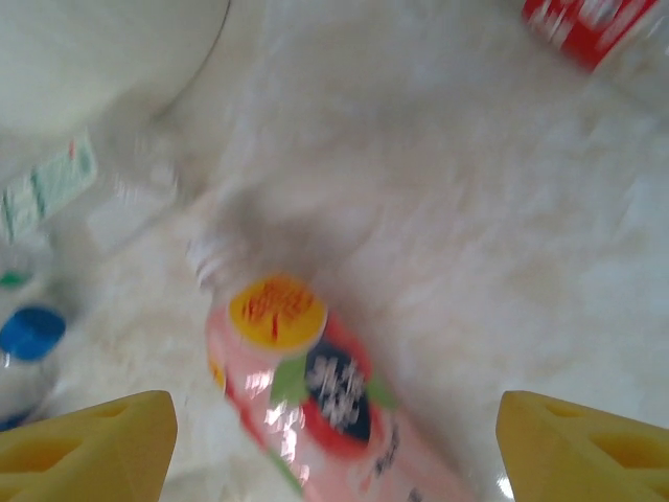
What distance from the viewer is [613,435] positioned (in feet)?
0.229

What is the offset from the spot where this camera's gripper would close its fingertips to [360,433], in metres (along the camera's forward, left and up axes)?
(0.088, -0.011, -0.044)

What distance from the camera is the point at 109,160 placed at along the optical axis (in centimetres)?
20.4

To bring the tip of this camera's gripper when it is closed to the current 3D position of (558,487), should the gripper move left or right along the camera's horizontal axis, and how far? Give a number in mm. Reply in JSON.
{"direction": "right", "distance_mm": 38}

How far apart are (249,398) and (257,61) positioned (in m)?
0.201

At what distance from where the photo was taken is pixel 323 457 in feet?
0.574

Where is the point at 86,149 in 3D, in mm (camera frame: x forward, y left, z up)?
(203, 124, 53)

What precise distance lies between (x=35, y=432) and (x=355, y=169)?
199 millimetres

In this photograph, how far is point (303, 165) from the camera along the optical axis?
247mm

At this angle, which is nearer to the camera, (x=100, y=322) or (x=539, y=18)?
(x=539, y=18)

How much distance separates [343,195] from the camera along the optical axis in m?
0.241

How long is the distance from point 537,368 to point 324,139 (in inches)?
6.83

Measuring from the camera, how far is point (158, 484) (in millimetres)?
86

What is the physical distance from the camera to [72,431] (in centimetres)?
7.1

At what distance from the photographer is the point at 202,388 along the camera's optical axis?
0.833 ft

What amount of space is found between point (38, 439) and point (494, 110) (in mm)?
237

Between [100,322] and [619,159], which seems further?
[100,322]

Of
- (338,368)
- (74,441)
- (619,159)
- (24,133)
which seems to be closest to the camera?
(74,441)

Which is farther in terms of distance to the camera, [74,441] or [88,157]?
[88,157]

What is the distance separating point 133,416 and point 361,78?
22.1 cm

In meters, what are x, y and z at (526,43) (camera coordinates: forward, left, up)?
(0.224, -0.105, 0.117)

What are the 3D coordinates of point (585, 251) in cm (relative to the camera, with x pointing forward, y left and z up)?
(21.2, -13.1, 0.2)

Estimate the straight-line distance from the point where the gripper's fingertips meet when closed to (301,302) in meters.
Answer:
0.102

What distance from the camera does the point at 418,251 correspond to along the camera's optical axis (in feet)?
0.756

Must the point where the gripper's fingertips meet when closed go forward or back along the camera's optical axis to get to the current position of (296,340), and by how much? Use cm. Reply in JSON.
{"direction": "forward", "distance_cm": 8.9}

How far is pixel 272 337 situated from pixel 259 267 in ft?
0.255

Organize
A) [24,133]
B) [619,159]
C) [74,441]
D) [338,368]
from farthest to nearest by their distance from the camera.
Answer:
[24,133]
[619,159]
[338,368]
[74,441]
